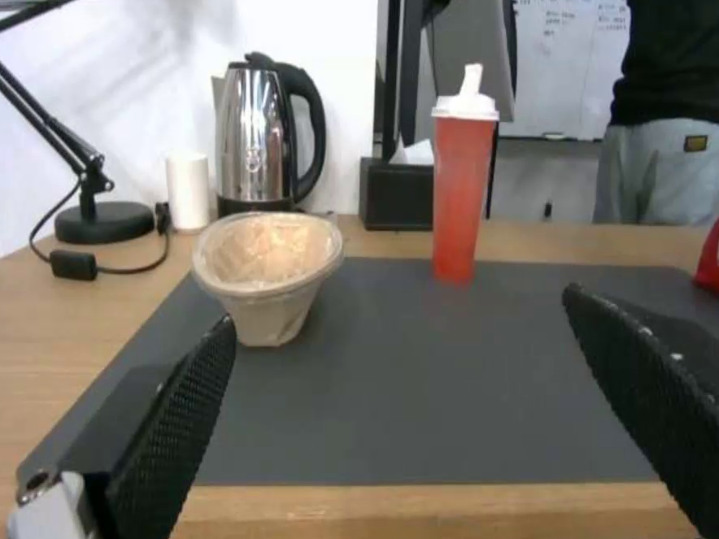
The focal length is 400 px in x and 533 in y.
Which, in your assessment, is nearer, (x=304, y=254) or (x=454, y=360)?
(x=454, y=360)

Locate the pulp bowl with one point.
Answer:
(267, 272)

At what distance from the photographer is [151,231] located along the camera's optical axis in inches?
27.99

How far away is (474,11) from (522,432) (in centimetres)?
162.8

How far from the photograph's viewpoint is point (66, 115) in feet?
2.708

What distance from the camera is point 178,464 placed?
85 mm

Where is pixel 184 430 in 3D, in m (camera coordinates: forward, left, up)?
(0.087, 0.039, -0.027)

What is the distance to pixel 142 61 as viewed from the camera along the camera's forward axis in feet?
2.644

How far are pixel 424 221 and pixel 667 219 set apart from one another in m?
0.780

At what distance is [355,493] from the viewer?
0.246 meters

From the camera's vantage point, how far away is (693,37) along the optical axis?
1006mm

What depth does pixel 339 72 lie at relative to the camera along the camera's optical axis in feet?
2.694

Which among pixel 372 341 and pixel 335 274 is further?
pixel 335 274

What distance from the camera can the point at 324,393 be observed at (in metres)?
0.332

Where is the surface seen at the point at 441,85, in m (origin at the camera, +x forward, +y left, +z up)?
(1.980, -0.410, 0.689)

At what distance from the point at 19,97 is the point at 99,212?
16.2 centimetres

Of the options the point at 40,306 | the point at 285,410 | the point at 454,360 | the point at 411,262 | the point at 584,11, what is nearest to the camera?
the point at 285,410

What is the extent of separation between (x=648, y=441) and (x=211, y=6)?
0.890m
